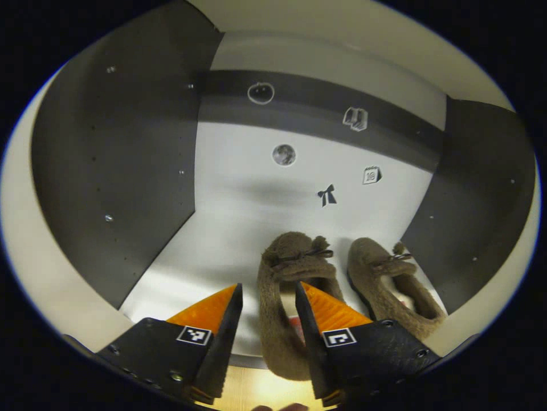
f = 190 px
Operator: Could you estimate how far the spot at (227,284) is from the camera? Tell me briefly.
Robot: 21.6 cm.
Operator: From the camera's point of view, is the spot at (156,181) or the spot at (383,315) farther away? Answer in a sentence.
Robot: That's the spot at (156,181).
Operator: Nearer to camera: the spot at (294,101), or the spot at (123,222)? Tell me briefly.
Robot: Looks like the spot at (123,222).
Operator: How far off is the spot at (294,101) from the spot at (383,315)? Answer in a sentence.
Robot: My estimate is 35.6 cm.
